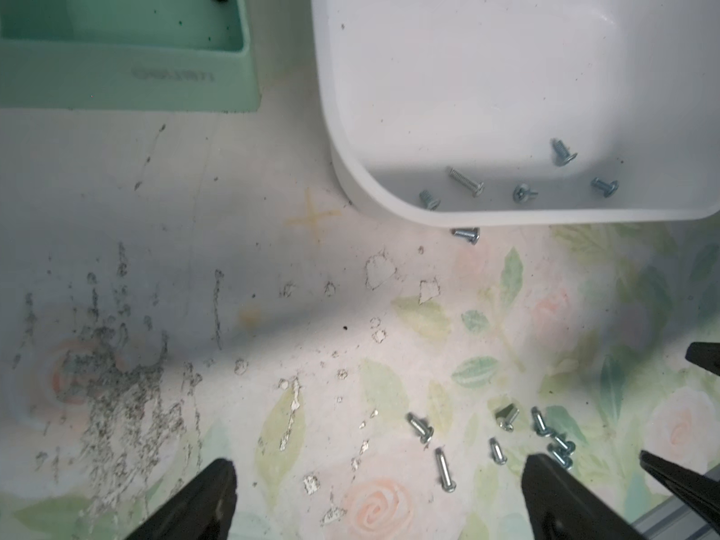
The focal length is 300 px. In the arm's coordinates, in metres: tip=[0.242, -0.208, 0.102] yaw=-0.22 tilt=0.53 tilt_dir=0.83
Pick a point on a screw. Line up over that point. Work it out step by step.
Screw: at (475, 186)
Where the gripper would land: (339, 372)
Error right in the image ≈ 0.090 m
Error up in the image ≈ 0.110 m
Image right, in the arm's axes = (cos(yaw), sin(yaw)) = (cos(-0.22), sin(-0.22)) = (0.976, -0.218)
Image up, in the arm's axes = (-sin(yaw), cos(yaw)) = (0.218, 0.976)
Move = error right × image right + error up × image up = 0.090 × (0.976, -0.218) + 0.110 × (0.218, 0.976) = (0.112, 0.088) m
Target = tip + move = (0.242, -0.208) + (0.112, 0.088) = (0.354, -0.120) m
Length of the move = √(0.112² + 0.088²) = 0.142 m
Lined up to begin with (within 0.02 m)? 0.142 ≥ 0.02, so no
